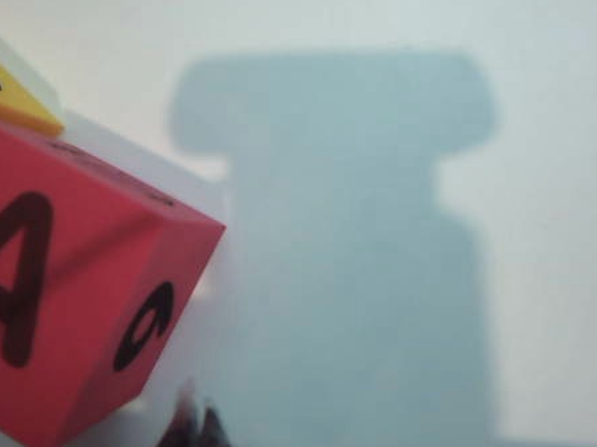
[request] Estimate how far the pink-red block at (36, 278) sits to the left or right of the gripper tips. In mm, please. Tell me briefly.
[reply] Something like 33 mm left.
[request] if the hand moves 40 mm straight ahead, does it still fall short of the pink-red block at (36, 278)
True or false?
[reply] false
